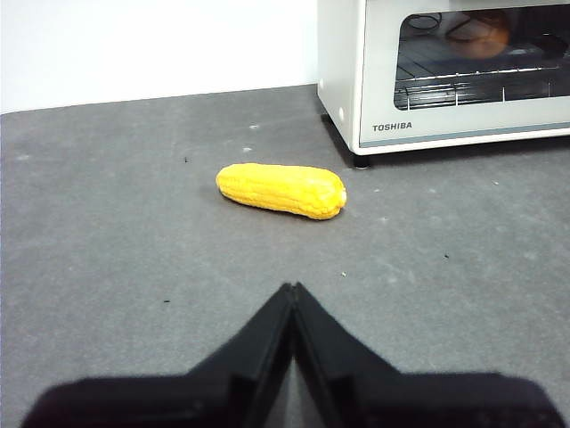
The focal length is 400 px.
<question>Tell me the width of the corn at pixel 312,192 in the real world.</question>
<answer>4.1 cm.</answer>
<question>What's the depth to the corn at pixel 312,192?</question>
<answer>35.1 cm.</answer>
